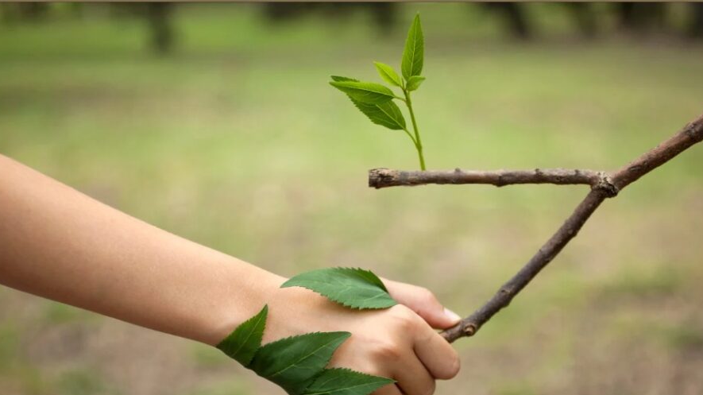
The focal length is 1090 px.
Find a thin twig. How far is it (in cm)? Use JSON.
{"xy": [488, 178], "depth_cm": 50.5}
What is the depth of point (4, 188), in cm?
53.9
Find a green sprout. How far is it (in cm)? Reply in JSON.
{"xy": [385, 96], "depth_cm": 51.4}
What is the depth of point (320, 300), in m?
0.54
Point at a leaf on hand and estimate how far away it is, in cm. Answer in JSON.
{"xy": [345, 287], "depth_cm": 53.7}
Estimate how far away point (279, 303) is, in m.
0.55
